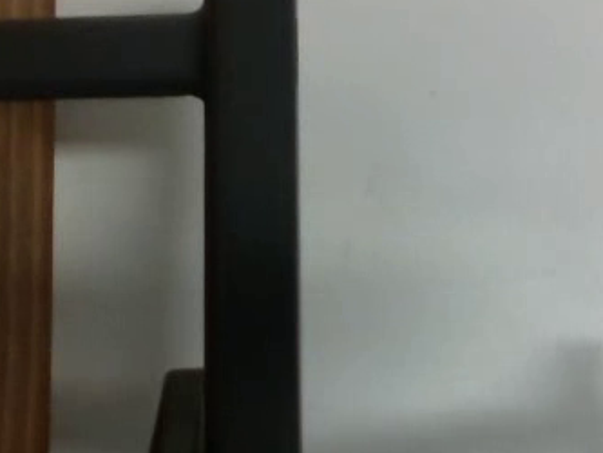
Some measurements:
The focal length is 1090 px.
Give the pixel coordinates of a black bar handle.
x=250, y=192

